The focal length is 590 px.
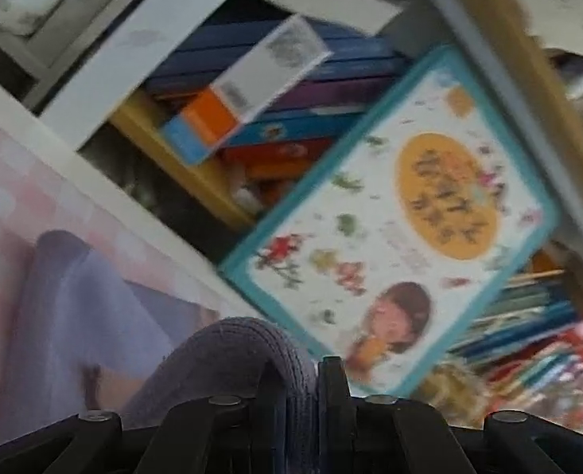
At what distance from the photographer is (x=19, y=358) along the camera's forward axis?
0.236 m

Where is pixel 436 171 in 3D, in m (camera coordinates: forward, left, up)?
(0.535, -0.133, 0.060)

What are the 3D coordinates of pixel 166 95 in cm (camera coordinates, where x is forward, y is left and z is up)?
(50.5, 11.0, 12.4)

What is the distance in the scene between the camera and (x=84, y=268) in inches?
11.89

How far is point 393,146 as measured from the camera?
20.22 inches

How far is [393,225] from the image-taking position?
0.534m

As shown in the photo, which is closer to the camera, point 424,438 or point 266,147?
point 424,438

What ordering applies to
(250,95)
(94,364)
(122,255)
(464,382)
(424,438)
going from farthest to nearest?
(464,382) → (250,95) → (122,255) → (94,364) → (424,438)

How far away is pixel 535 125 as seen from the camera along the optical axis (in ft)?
2.041

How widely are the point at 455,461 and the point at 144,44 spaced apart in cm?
37.9

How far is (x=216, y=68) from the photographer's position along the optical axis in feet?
1.651

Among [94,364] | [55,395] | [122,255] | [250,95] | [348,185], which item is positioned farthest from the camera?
[348,185]

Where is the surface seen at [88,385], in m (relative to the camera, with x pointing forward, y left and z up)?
(0.258, 0.094, -0.068)

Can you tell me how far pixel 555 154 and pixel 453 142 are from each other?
7.75 inches

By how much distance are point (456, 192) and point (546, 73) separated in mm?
142

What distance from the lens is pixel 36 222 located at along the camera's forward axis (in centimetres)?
33.4

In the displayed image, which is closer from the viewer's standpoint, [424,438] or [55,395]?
[424,438]

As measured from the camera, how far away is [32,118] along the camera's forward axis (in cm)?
40.2

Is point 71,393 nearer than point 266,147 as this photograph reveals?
Yes

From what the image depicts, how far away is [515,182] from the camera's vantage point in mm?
572

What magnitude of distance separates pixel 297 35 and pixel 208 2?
0.081 meters

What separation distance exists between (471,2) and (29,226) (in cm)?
41.6

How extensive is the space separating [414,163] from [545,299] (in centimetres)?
33.5
